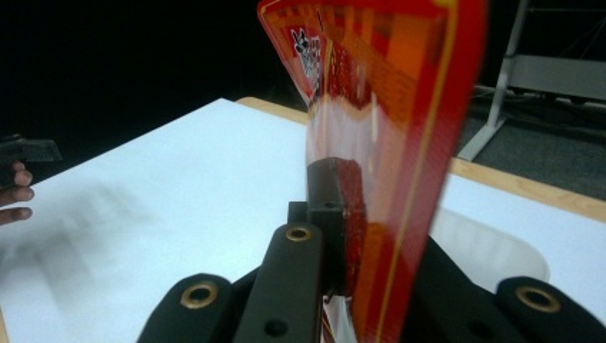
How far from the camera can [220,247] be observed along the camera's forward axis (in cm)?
38.7

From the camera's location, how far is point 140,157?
0.593 meters

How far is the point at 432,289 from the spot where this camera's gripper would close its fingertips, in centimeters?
5.9

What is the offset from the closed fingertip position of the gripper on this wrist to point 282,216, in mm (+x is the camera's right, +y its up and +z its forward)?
(-36, -54, 305)

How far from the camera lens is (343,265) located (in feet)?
0.274

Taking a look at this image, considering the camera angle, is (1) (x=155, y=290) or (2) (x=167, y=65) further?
(2) (x=167, y=65)

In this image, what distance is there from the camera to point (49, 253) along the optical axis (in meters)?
0.415

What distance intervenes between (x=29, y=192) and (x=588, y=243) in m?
0.641

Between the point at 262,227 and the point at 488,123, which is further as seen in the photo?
the point at 488,123

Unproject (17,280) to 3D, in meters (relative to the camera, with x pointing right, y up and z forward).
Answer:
(-0.353, -0.136, 0.384)

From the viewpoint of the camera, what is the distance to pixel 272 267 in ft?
0.206

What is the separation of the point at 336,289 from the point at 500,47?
1971 mm

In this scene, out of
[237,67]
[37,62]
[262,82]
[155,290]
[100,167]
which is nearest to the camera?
[155,290]

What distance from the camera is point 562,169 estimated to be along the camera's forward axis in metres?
1.344

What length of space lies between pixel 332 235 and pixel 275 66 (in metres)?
1.636

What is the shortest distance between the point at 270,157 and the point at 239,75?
40.88 inches

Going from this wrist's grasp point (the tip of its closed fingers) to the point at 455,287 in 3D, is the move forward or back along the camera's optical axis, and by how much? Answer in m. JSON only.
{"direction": "back", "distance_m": 0.055}

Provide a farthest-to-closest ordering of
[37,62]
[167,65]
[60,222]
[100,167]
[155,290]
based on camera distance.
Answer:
[167,65] > [37,62] > [100,167] > [60,222] > [155,290]

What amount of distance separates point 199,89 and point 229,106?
0.599 meters

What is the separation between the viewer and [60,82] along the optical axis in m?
0.850

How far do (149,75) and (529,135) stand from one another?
1.769 metres

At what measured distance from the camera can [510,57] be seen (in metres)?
1.399

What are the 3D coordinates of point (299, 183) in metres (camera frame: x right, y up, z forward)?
(-0.005, -0.019, 0.470)

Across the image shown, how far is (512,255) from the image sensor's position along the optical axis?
23.6 cm

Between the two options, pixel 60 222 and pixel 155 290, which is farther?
pixel 60 222

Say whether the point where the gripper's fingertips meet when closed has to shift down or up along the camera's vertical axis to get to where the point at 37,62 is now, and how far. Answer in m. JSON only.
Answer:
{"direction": "up", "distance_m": 0.290}

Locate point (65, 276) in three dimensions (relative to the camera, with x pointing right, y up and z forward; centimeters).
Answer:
(-29.3, -13.0, 38.0)
